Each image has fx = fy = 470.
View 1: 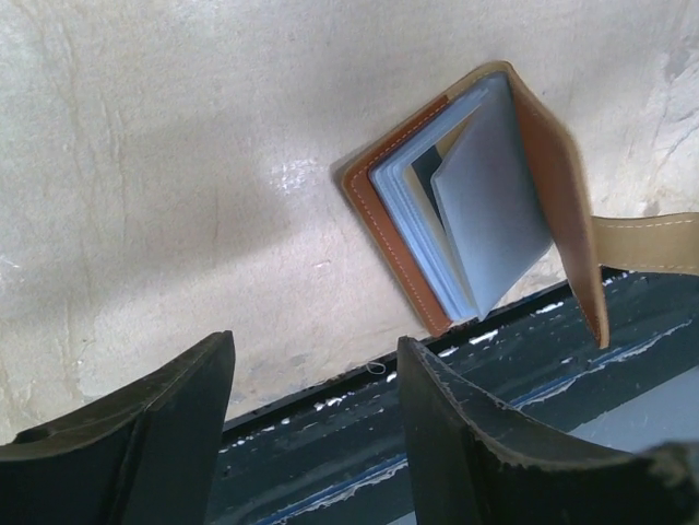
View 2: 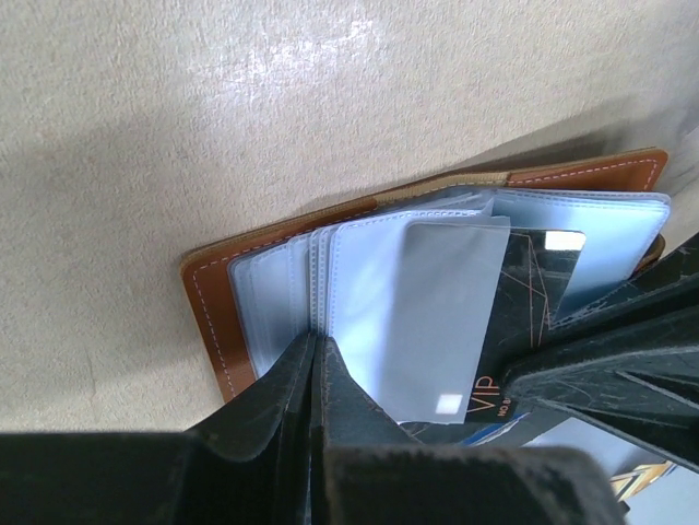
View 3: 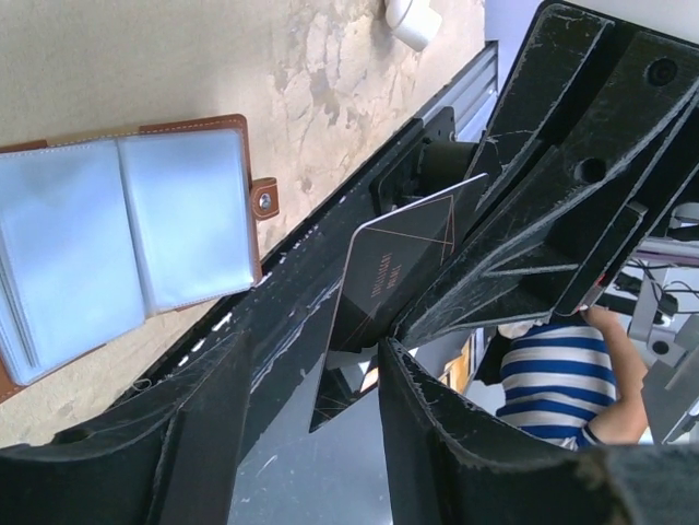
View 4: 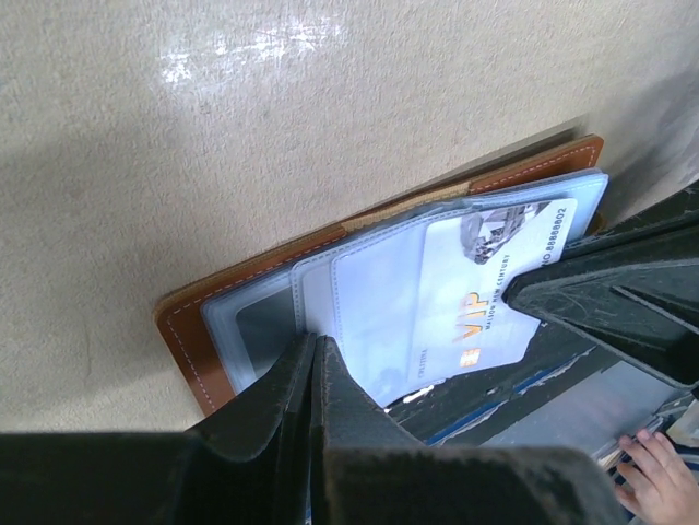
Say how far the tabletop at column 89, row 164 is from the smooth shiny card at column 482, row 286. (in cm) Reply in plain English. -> The Euclidean distance from the tabletop at column 89, row 164 to the smooth shiny card at column 482, row 286 measures 13.3 centimeters.
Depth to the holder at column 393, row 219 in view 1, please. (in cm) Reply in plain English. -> Seen from the camera, the holder at column 393, row 219 in view 1 lies at a depth of 19.9 centimeters.
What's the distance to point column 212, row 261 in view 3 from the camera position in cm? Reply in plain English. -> The distance between the lens and point column 212, row 261 in view 3 is 26.1 centimeters.
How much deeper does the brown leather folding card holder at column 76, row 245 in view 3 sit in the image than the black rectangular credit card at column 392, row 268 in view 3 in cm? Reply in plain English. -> Along the optical axis, the brown leather folding card holder at column 76, row 245 in view 3 is offset behind the black rectangular credit card at column 392, row 268 in view 3 by 7.1 centimeters.
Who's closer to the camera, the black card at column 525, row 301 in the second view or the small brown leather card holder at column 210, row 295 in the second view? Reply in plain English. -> Of the two, the black card at column 525, row 301 in the second view and the small brown leather card holder at column 210, row 295 in the second view, the one nearest the camera is the small brown leather card holder.
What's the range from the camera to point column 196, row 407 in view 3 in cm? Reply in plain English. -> The distance from the camera to point column 196, row 407 in view 3 is 8.8 centimeters.
